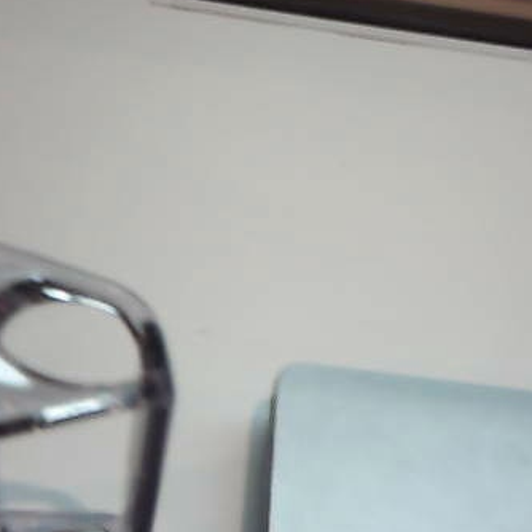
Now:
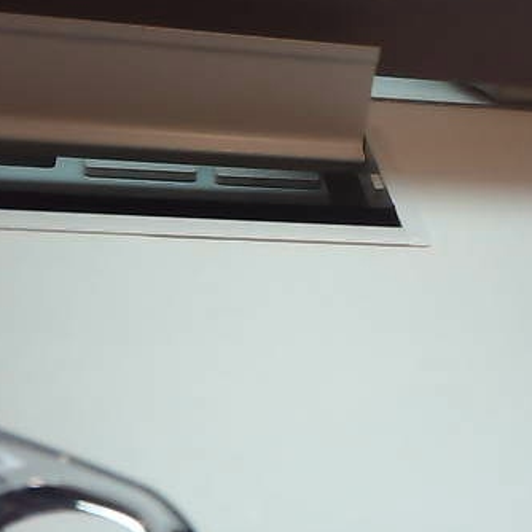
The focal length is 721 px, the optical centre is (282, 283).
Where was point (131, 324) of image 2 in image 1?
out of view
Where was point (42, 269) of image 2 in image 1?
[503, 76]
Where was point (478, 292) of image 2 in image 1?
out of view
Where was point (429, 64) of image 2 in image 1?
out of view
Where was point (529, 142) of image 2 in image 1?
out of view
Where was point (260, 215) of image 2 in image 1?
out of view
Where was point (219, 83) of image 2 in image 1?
out of view
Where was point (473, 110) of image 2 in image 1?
out of view
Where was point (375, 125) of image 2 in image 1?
out of view
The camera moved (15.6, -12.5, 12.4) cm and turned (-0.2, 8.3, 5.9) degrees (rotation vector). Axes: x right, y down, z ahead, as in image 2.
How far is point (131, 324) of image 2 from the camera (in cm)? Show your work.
Same point in image 1: out of view, so can't triangulate
Depth by eye ≈ 29.6 cm
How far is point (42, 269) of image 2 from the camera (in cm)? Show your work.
Same point in image 1: (503, 76)
Lens distortion: small
Corrected for the turn = (503, 76) rotated by (0.2, -8.3, -5.9) degrees = (372, 64)
Disparity in x = 372 - 42 = 330 px
Pixels from centre = 372 - 282 = 90 px
Depth = (focal length × move right - pixels from centre × move ahead) / disparity = (721 × 15.6 - 90 × 12.4) / 330 = (11247.6 - 1116) / 330 = 10131.6 / 330 = 30.7 cm
